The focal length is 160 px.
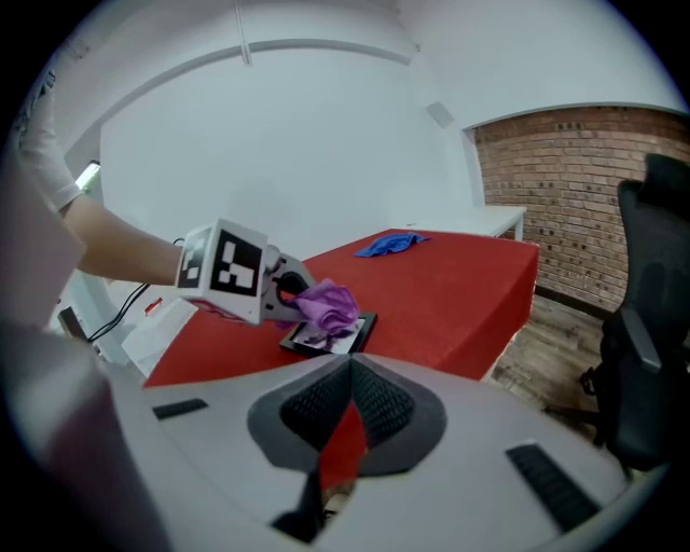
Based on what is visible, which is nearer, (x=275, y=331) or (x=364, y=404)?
(x=364, y=404)

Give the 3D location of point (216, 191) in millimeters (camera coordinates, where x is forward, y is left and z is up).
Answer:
(612, 638, 399)

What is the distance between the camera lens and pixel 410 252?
55.4cm

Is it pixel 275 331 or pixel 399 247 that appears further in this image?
pixel 399 247

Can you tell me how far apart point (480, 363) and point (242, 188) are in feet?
3.513

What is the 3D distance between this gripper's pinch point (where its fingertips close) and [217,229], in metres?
0.133

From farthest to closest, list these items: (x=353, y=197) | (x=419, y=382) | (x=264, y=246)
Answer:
(x=353, y=197) → (x=264, y=246) → (x=419, y=382)

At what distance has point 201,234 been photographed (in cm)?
11.3

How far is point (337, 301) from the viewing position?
0.246m

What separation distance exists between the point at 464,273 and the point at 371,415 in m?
0.383

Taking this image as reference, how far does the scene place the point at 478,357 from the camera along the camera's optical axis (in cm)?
23.5

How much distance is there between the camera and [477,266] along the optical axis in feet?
1.141

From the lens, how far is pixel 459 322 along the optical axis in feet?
0.740

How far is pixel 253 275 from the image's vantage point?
0.477ft

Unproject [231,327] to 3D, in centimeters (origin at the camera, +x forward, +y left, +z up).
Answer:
(40.4, 34.1, -15.6)

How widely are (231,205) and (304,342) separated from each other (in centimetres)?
77.2

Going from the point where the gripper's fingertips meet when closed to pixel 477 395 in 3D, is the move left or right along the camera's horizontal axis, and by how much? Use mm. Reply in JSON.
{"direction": "right", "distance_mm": 60}

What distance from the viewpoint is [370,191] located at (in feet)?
3.003

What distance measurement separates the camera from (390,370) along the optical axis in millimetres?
78

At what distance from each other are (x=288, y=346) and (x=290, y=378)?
0.235m

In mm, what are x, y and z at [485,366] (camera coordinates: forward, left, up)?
(283, -322, -216)

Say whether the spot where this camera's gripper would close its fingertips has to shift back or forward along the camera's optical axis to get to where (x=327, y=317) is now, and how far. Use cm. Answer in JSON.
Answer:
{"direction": "forward", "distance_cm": 11.1}

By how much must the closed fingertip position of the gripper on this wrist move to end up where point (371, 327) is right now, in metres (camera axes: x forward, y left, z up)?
(0.162, -0.047, -0.038)

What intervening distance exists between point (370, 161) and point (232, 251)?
1.021m

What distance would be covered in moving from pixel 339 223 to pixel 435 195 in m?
0.816

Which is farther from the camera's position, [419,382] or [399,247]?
[399,247]

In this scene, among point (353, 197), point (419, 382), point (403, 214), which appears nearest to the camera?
point (419, 382)
